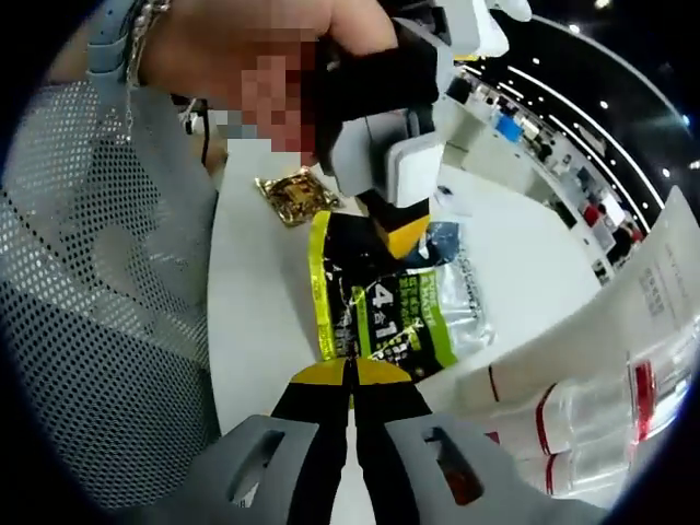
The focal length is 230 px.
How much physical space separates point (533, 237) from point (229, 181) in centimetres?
50.6

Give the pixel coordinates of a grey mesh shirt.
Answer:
(105,328)

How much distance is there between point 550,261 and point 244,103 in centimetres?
51.5

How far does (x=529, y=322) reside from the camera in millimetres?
202

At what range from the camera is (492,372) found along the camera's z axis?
0.111 m

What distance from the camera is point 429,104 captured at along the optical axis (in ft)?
0.205

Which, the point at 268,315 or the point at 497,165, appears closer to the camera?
the point at 268,315

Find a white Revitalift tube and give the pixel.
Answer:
(618, 312)

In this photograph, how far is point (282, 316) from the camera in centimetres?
13.1

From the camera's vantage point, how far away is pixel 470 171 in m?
2.477

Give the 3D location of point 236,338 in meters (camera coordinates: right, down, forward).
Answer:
(-0.065, 0.045, 0.113)

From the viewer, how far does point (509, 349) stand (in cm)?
16.8

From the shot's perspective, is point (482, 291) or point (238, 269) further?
point (482, 291)

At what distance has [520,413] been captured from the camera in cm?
5.9

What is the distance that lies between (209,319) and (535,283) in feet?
1.233

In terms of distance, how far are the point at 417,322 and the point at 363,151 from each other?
4.55 inches

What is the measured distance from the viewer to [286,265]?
153 mm

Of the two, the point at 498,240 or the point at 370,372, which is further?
the point at 498,240

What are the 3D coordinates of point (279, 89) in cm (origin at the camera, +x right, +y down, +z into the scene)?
(-2.9, -6.7, 7.0)
